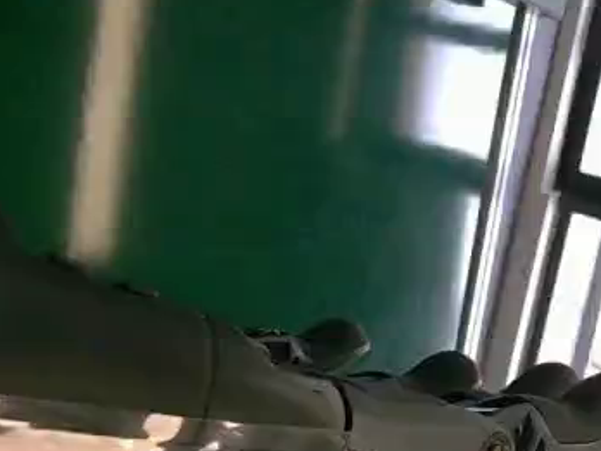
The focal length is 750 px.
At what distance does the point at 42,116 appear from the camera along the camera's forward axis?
1.307 ft

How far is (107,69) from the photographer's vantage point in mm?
419

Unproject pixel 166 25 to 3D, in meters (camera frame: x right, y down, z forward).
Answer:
(-0.073, -0.113, 0.437)

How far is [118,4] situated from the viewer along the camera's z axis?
0.408 meters

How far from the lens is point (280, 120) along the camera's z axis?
54.0cm

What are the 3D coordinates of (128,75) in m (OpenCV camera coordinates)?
(-0.091, -0.083, 0.430)

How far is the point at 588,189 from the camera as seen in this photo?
9.505 feet

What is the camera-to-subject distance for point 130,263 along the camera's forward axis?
47.4 cm

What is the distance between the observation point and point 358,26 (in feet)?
1.881

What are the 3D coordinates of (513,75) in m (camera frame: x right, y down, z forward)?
(0.233, -0.165, 0.786)

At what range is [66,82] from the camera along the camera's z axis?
0.403 metres

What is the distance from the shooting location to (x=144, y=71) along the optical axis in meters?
0.436
